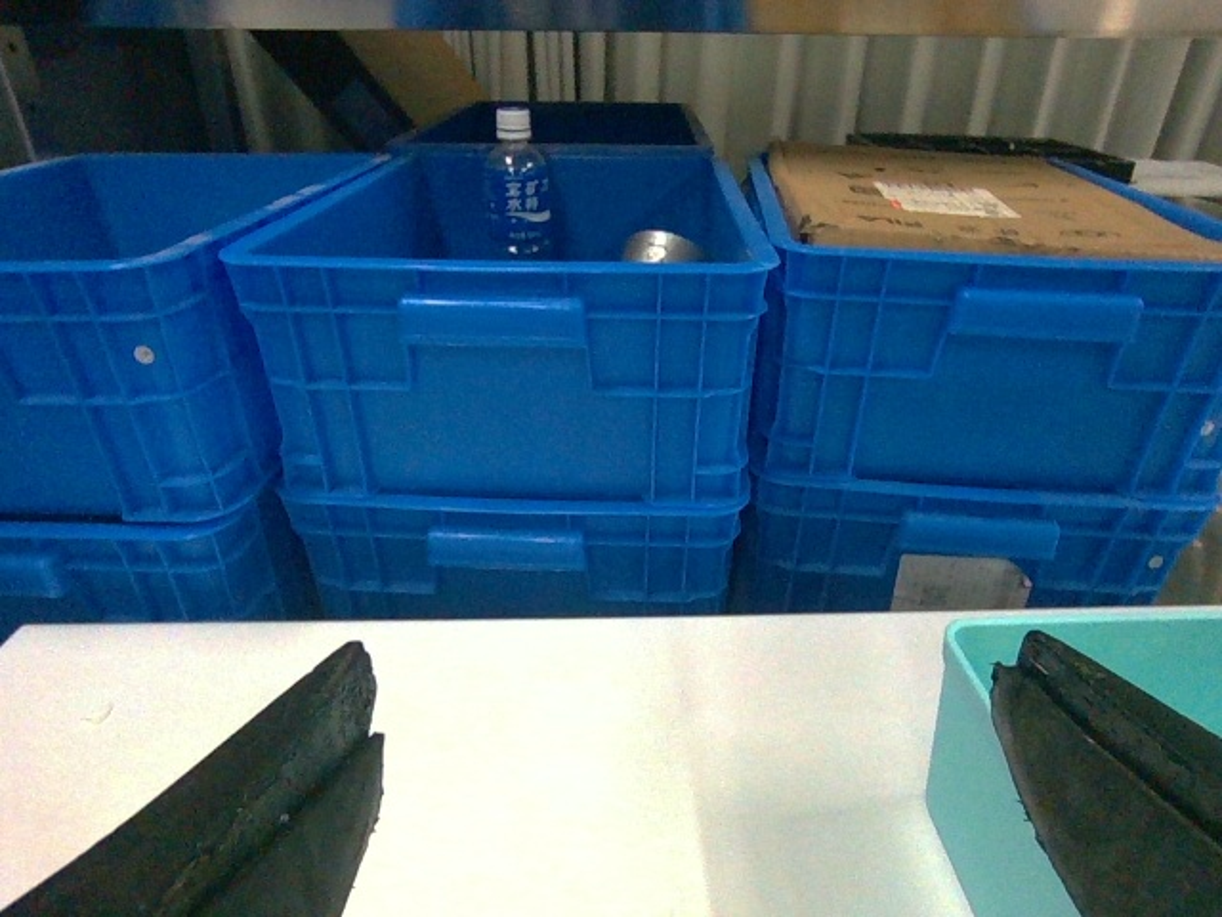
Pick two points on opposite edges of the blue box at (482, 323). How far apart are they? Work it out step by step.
Actual size ≈ 29.1 cm
Endpoints: (249, 317), (755, 330)
Size in the image = √((755 − 249)² + (330 − 317)²) = 506 px
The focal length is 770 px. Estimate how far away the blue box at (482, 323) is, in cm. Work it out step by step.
Distance = focal length × actual size ÷ size in the image = 770 × 29.1 ÷ 506 = 44.3 cm
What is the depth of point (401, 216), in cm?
72.4
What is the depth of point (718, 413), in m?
0.473
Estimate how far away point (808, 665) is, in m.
0.452
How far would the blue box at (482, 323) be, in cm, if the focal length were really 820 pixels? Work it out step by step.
Distance = focal length × actual size ÷ size in the image = 820 × 29.1 ÷ 506 = 47.2 cm
